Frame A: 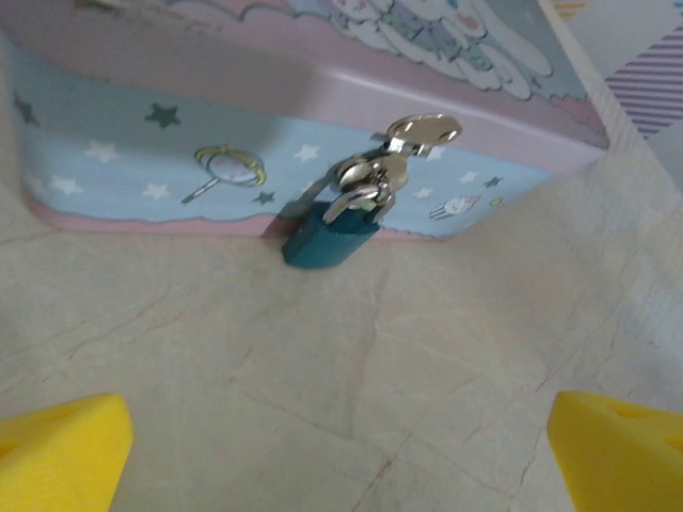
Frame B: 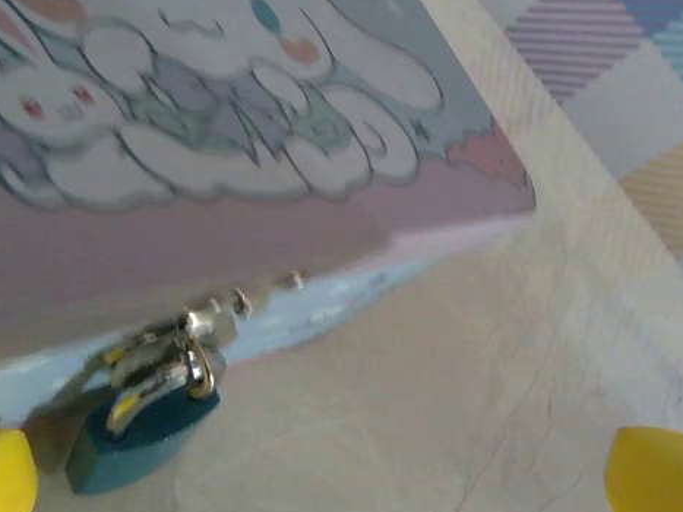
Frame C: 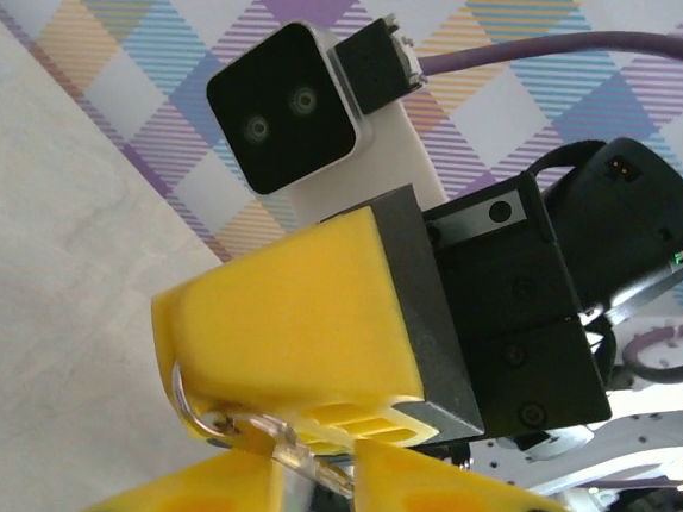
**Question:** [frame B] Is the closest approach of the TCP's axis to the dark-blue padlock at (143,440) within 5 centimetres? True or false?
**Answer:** true

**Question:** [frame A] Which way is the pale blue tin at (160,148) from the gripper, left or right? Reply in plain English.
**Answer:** Pretty sure it's left.

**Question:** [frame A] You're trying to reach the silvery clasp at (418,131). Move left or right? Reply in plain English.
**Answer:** I'm going with right.

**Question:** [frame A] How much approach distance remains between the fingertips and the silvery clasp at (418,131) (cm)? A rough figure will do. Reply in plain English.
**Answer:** Looks like 4 centimetres.

